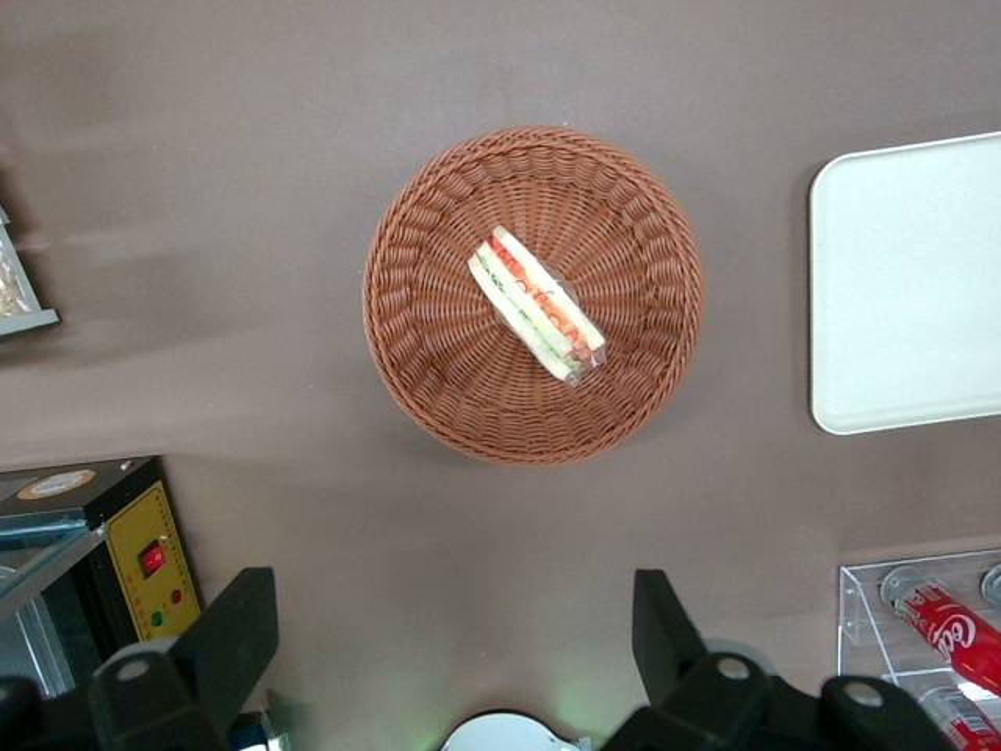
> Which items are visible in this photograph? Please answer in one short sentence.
Visible items include a wicker basket, a wrapped sandwich, a pale tray, red-labelled bottles in a clear container, and a black and yellow appliance.
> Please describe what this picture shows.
The picture is an overhead view of a greyish-brown surface with a wrapped sandwich in a round wicker basket, surrounded by a pale tray, a black and yellow appliance, bottles in a clear container and dark gripper parts.
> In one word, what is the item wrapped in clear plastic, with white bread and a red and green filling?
Sandwich
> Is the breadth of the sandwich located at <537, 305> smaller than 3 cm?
Nope
